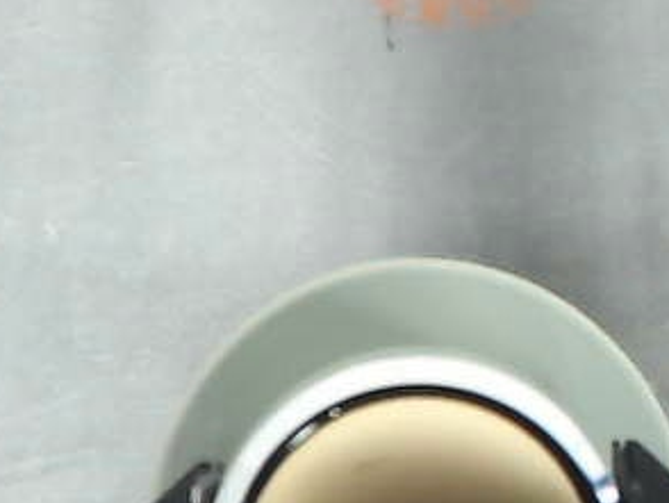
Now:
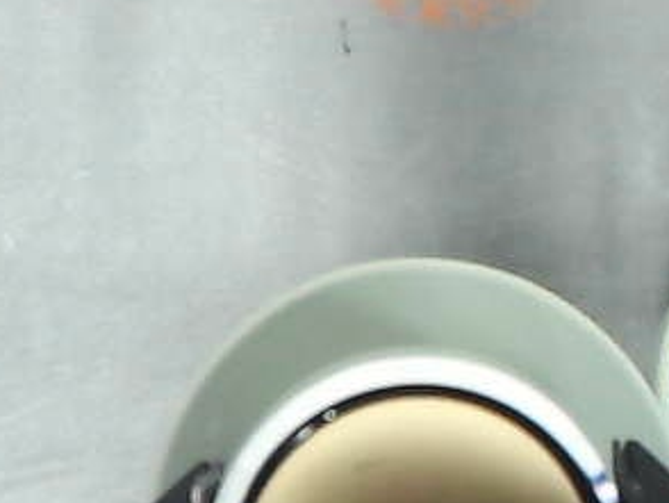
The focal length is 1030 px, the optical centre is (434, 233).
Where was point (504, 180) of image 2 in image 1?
[546, 179]
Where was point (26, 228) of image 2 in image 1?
[69, 218]
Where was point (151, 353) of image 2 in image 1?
[191, 345]
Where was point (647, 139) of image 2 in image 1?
out of view
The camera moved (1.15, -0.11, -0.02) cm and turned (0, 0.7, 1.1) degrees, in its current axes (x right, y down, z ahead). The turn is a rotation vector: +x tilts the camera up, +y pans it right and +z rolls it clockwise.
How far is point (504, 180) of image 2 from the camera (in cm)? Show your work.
Match in image 1: (546, 179)
Lens distortion: small
With the camera's turn undone = (546, 179) rotated by (0, -0.7, -1.1) degrees = (532, 177)
Disparity in x = 532 − 504 = 28 px
Pixels from centre = 532 − 434 = 98 px
Depth = (focal length × move right − pixels from centre × move ahead) / disparity = (1030 × 1.15 − 98 × (-0.02)) / 28 = (1184.5 − (-1.96)) / 28 = 1186.46 / 28 = 42.4 cm
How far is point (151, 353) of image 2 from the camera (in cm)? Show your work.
Match in image 1: (191, 345)
Lens distortion: small
With the camera's turn undone = (191, 345) rotated by (0, -0.7, -1.1) degrees = (180, 350)
Disparity in x = 180 − 151 = 29 px
Pixels from centre = 180 − 434 = -254 px
Depth = (focal length × move right − pixels from centre × move ahead) / disparity = (1030 × 1.15 − (-254) × (-0.02)) / 29 = (1184.5 − 5.08) / 29 = 1179.42 / 29 = 40.7 cm
